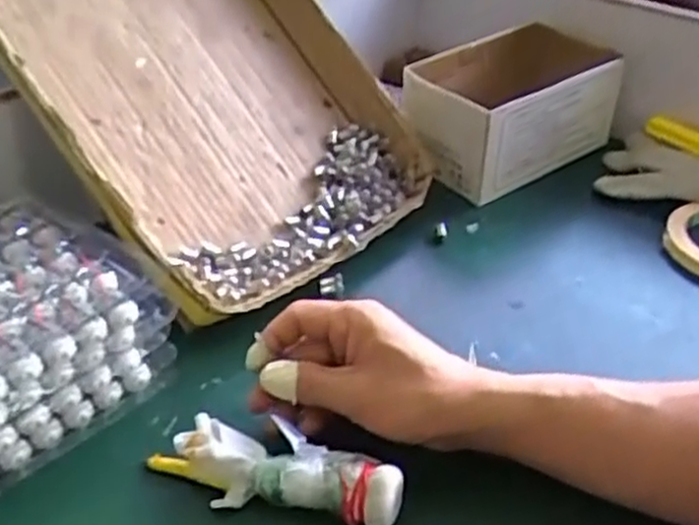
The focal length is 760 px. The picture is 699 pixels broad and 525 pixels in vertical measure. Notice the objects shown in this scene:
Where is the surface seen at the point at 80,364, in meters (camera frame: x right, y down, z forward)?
(-0.166, 0.063, 0.466)

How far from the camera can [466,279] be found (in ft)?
2.041

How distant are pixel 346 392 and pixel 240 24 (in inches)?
15.85

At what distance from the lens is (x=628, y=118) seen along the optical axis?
791 millimetres

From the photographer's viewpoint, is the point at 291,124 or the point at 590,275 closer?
the point at 590,275

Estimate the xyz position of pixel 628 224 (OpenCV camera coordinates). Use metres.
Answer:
(0.249, -0.034, 0.685)

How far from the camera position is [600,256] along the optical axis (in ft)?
2.121

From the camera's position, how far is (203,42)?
0.655 metres

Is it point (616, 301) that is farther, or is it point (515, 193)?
point (515, 193)

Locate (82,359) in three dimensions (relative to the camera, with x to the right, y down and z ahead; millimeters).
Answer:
(-165, 59, 465)

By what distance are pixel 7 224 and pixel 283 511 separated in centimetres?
28.2

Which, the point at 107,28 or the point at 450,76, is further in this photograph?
the point at 450,76

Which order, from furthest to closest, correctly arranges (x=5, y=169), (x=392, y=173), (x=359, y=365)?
(x=392, y=173) > (x=5, y=169) > (x=359, y=365)

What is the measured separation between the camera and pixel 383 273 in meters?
0.615

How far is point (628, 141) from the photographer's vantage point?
77.7cm

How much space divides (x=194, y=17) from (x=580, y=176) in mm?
407

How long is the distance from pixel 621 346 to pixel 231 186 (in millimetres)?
327

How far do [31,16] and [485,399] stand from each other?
445mm

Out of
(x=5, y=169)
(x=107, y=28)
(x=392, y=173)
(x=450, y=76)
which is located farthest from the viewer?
(x=450, y=76)

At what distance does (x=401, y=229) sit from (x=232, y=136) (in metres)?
0.163

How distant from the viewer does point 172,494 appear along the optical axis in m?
0.449

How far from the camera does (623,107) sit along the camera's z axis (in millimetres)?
797

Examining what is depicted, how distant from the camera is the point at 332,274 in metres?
0.598
